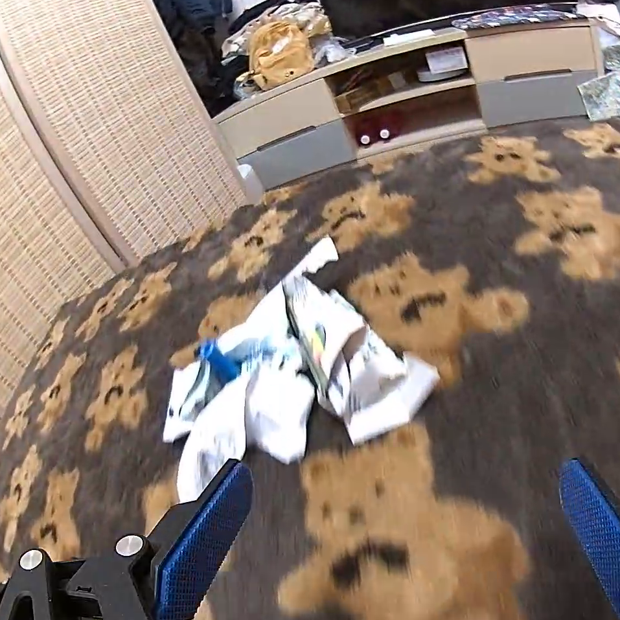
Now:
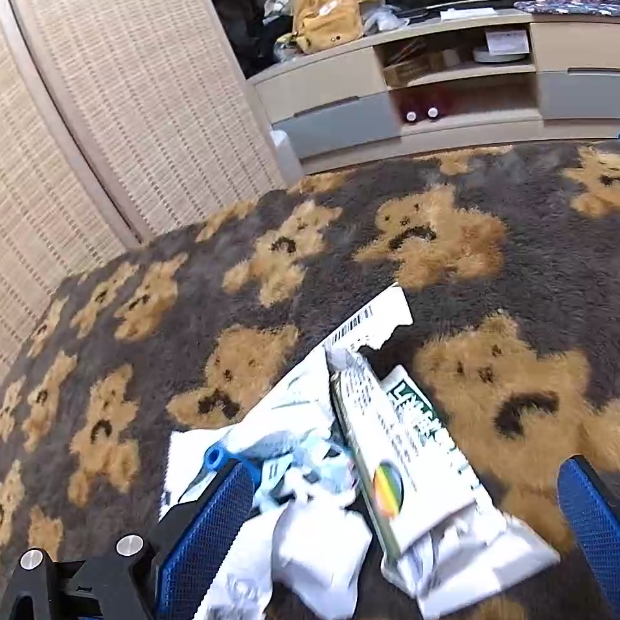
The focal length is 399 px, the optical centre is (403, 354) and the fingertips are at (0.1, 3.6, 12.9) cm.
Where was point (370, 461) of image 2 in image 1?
[309, 331]
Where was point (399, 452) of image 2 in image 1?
[325, 314]
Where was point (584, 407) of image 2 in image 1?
[464, 297]
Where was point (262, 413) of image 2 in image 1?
[237, 331]
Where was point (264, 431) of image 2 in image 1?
[239, 341]
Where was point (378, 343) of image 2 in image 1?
[315, 269]
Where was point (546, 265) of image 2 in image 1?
[443, 219]
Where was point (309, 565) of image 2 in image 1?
[271, 415]
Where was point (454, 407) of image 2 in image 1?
[372, 312]
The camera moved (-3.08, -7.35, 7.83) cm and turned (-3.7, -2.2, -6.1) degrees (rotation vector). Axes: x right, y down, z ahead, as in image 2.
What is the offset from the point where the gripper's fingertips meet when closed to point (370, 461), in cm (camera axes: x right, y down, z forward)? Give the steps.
In image 1: (309, 331)
Lens distortion: small
With the camera's turn undone = (309, 331) rotated by (3.7, 2.2, 6.1) degrees = (329, 296)
Shift in y = 296 − 461 = -165 px
Pixels from centre = 296 − 354 = -58 px
Depth = (focal length × move down − pixels from centre × move ahead) ÷ shift = (399 × (-7.35) − (-58) × 7.83) ÷ (-165) = (-2932.65 − (-454.14)) ÷ (-165) = -2478.51 ÷ (-165) = 15.0 cm
Right of the camera = (x − centre x) × depth ÷ focal length = (370 − 403) × 15.0 ÷ 399 = -1.2 cm
Down from the camera = (y − centre y) × depth ÷ focal length = (461 − 354) × 15.0 ÷ 399 = 4.0 cm
Offset = (right, down, depth) − fingertips = (-1.2, 4.0, 15.0) − (0.1, 3.6, 12.9) = (-1.3, 0.4, 2.1) cm
Between the fingers? no
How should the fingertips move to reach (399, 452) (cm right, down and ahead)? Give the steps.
In image 1: (325, 314)
Lens distortion: small
With the camera's turn undone = (325, 314) rotated by (3.7, 2.2, 6.1) degrees = (346, 281)
Shift in y = 281 − 452 = -171 px
Pixels from centre = 281 − 354 = -73 px
Depth = (focal length × move down − pixels from centre × move ahead) ÷ shift = (399 × (-7.35) − (-73) × 7.83) ÷ (-171) = (-2932.65 − (-571.59)) ÷ (-171) = -2361.06 ÷ (-171) = 13.8 cm
Right of the camera = (x − centre x) × depth ÷ focal length = (399 − 403) × 13.8 ÷ 399 = -0.1 cm
Down from the camera = (y − centre y) × depth ÷ focal length = (452 − 354) × 13.8 ÷ 399 = 3.4 cm
Offset = (right, down, depth) − fingertips = (-0.1, 3.4, 13.8) − (0.1, 3.6, 12.9) = (-0.2, -0.2, 0.9) cm
Between the fingers? maybe
